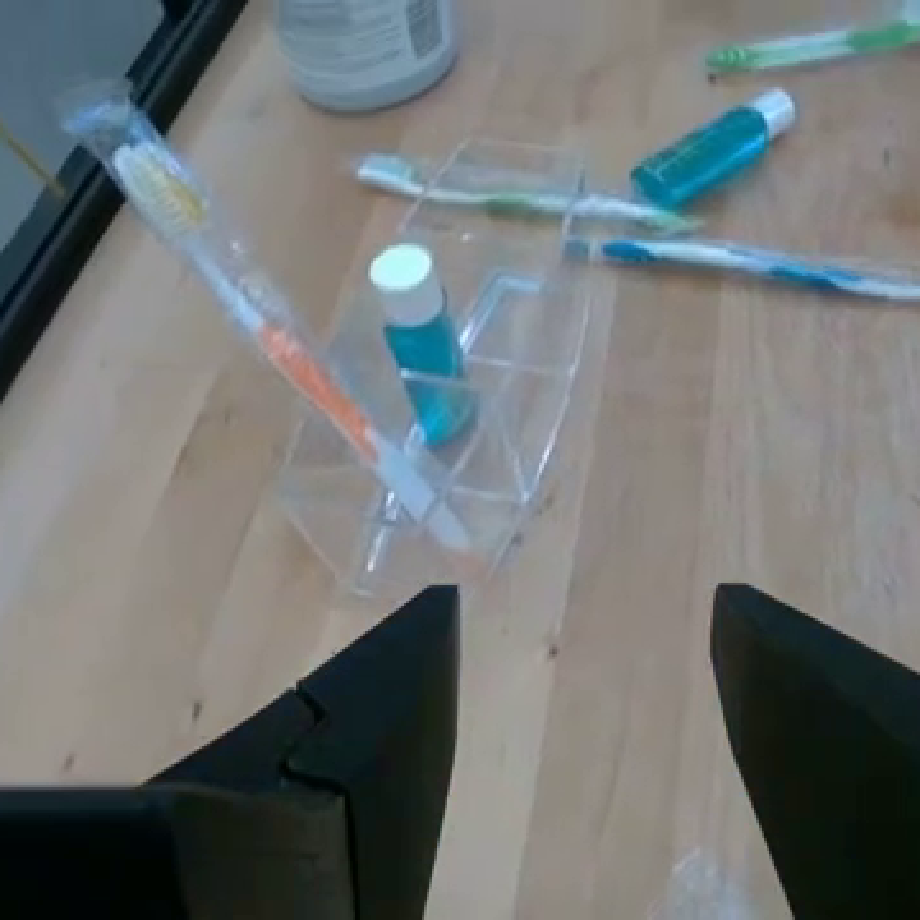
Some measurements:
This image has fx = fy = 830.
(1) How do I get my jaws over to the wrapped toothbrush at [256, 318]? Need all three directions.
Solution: 3.6 in left; 0.4 in up; 6.8 in forward
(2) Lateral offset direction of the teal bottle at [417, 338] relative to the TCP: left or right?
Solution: left
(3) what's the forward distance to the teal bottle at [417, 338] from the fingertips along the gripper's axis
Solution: 8.0 in
